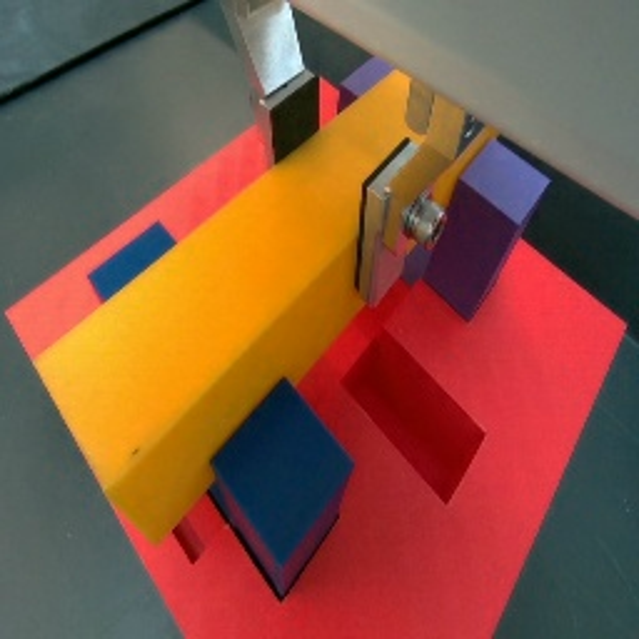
camera range to the surface at <106, 458> = 86mm
camera range to the surface at <565, 310> = 210mm
camera range to the surface at <343, 535> = 156mm
camera range to the surface at <93, 572> = 193mm
camera range to the surface at <108, 51> = 379mm
camera range to the surface at <280, 225> = 121mm
Euclidean distance the surface at <93, 572> to the surface at <280, 225> = 170mm
the surface at <348, 430> z distance from camera = 175mm
